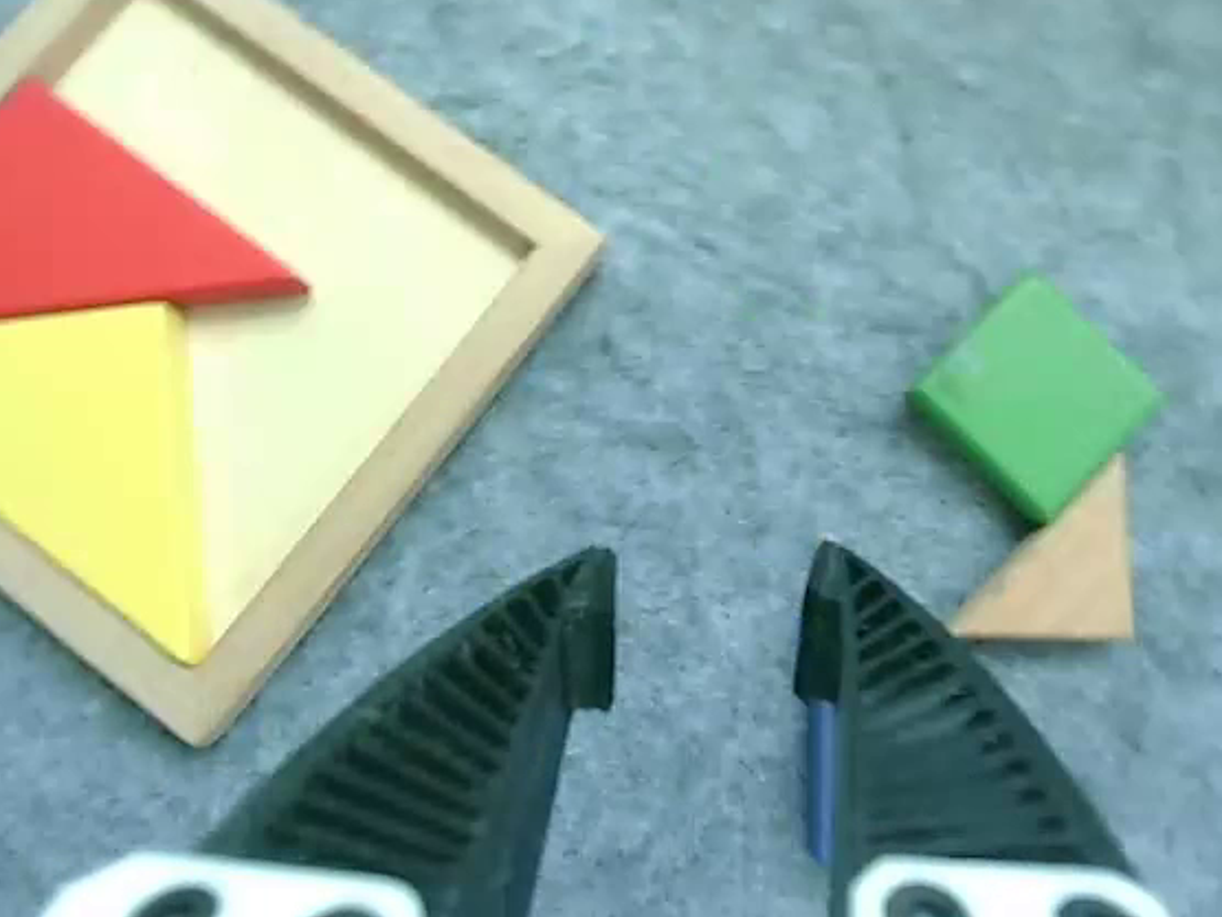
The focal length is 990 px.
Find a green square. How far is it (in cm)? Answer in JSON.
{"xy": [1034, 392], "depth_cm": 19.0}
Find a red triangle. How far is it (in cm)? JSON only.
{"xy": [62, 225], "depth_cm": 18.9}
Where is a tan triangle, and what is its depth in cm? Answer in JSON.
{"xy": [1062, 588], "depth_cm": 18.5}
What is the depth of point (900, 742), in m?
0.092
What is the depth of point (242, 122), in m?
0.201
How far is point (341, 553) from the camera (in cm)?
18.8
